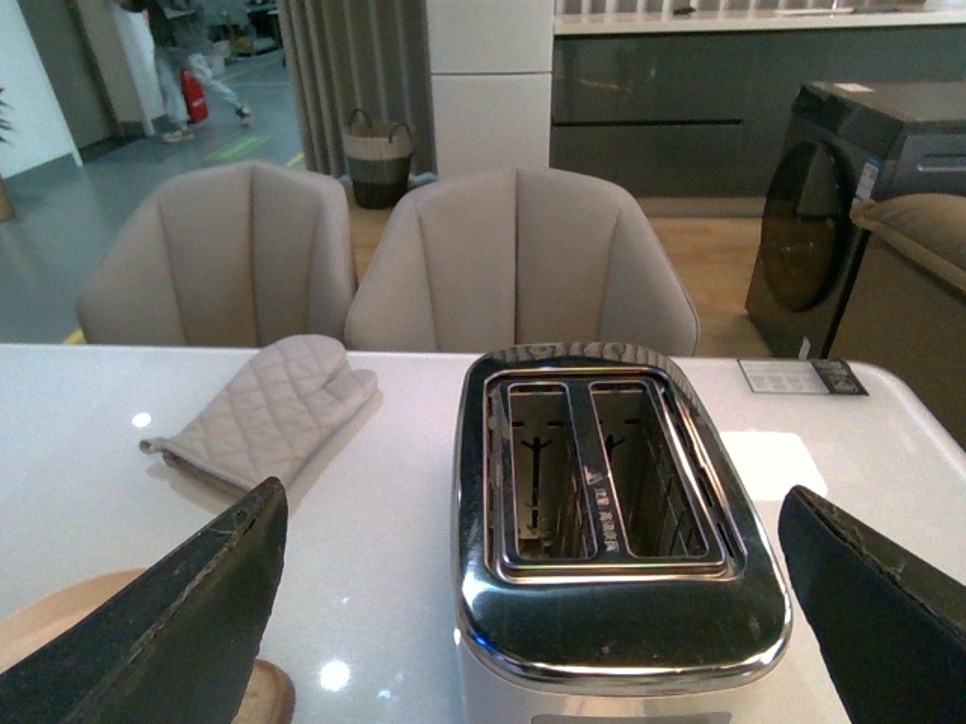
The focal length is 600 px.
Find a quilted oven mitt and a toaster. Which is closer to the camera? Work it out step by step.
Quilted oven mitt: pixel (296, 391), depth ≈ 68.4 cm
Toaster: pixel (622, 592), depth ≈ 26.2 cm
Depths: 26.2 < 68.4
Closer to the camera: toaster
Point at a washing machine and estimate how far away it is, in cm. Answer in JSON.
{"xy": [894, 147], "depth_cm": 147.4}
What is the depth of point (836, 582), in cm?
8.6
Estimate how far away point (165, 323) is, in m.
1.025
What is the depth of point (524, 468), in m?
0.438
